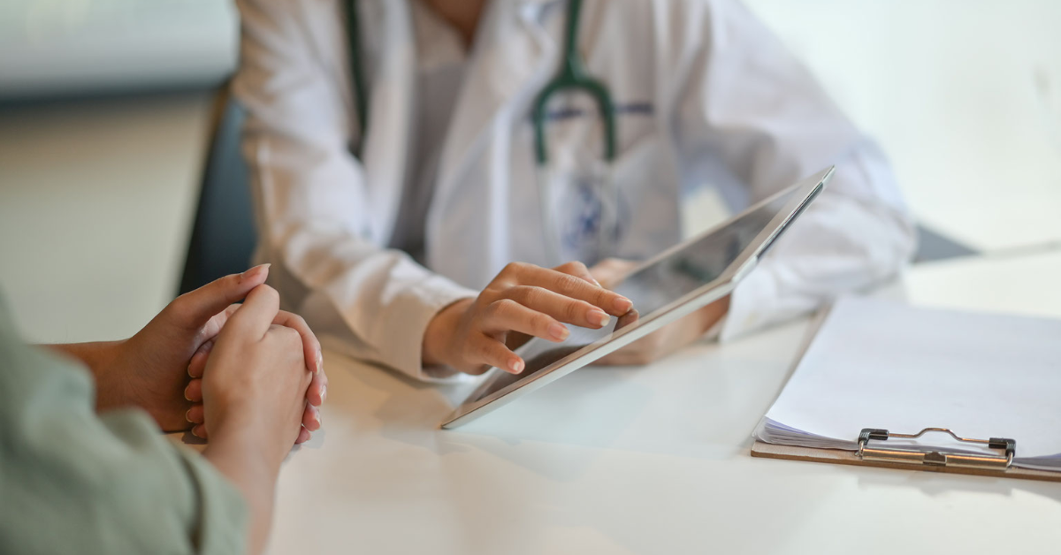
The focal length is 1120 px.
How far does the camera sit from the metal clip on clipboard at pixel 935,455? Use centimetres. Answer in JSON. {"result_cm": 65.4}
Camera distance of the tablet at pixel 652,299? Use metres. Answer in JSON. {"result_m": 0.706}
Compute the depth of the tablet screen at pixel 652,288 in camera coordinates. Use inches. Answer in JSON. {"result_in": 29.1}
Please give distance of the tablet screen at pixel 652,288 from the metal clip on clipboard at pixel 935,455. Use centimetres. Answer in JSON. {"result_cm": 20.2}
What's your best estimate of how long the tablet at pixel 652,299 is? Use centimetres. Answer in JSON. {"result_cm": 28.5}
